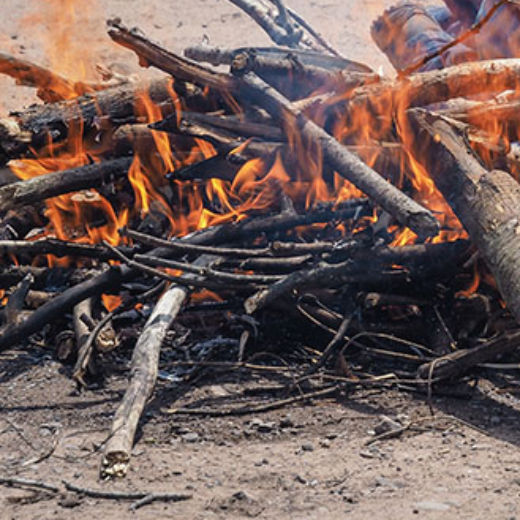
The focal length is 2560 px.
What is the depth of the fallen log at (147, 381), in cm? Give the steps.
Edge pixels: (174, 283), (107, 478)
Actual size ≈ 36.1 cm
Size in pixels = √((174 - 107)² + (478 - 283)²) = 206 px
Distance from the camera = focal length · actual size / size in pixels = 2560 · 36.1 / 206 = 448.6 cm
